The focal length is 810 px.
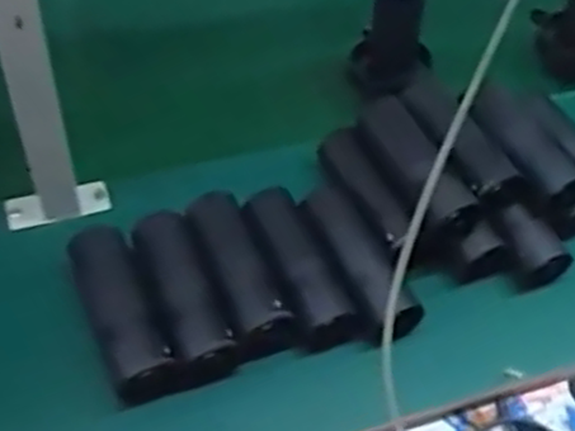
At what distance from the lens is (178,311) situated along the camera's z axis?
70.7 centimetres

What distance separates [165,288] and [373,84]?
396mm

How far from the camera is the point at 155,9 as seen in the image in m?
1.37

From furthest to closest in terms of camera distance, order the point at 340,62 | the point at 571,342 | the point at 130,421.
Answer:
the point at 340,62
the point at 571,342
the point at 130,421

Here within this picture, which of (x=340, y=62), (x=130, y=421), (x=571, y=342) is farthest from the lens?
(x=340, y=62)

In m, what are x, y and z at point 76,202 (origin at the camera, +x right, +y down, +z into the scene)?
(-0.220, -0.014, 0.851)

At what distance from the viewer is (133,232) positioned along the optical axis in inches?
30.53

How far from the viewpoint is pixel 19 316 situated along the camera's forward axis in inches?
30.17

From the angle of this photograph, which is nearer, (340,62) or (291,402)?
(291,402)

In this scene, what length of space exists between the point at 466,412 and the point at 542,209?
0.22 meters

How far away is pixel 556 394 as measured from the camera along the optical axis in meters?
0.76

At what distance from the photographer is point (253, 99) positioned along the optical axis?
1030mm

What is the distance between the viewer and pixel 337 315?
72.1cm

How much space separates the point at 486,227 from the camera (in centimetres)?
79.0

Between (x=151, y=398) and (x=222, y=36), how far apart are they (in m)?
0.49

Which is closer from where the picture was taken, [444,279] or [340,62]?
[444,279]

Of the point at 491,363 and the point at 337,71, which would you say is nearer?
the point at 491,363

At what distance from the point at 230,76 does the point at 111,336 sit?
0.43 m

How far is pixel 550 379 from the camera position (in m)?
0.76

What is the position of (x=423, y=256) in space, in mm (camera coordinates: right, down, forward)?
(137, 42, 814)

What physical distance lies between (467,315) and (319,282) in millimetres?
159

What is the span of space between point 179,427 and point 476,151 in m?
0.37

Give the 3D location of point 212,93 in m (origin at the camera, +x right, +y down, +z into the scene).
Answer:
(-0.094, -0.154, 1.023)
